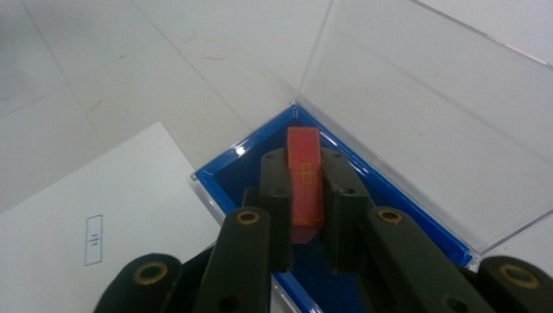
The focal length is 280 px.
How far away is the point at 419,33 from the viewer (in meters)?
0.246

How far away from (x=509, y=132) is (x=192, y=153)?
218mm

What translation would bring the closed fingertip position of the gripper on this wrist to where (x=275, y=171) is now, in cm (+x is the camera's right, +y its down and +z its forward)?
(-0.9, -0.2, -2.2)

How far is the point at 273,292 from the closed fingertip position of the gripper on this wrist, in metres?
0.077

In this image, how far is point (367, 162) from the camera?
0.166m

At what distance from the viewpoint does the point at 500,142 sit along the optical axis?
0.617ft

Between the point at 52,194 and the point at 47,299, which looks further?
the point at 52,194

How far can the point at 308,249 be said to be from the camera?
0.473 ft

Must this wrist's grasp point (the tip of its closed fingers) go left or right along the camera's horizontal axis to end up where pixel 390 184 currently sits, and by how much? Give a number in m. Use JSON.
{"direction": "right", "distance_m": 0.055}

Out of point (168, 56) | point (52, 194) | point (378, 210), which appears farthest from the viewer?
point (168, 56)

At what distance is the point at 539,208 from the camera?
166 mm

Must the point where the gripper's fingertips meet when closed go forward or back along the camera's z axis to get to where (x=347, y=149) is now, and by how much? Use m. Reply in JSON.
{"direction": "forward", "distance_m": 0.059}

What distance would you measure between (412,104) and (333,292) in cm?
14.6

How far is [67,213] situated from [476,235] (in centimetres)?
24.9

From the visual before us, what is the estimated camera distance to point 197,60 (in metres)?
0.246

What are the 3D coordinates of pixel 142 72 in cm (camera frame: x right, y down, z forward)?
(-11.4, -7.2, 24.2)

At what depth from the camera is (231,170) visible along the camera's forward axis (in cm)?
17.1

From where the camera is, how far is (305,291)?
136 millimetres

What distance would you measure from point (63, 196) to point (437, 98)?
0.890 ft

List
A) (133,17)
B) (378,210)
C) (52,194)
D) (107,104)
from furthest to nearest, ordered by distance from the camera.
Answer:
(133,17) → (107,104) → (52,194) → (378,210)

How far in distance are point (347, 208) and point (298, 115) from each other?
120mm

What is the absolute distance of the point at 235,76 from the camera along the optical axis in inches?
9.20

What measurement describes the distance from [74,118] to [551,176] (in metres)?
0.334

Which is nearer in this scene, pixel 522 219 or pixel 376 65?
pixel 522 219

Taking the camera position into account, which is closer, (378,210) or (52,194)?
(378,210)

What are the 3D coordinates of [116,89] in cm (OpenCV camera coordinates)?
(-13.2, -5.5, 23.4)

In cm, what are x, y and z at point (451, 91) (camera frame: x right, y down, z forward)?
(13.2, -4.8, 21.2)
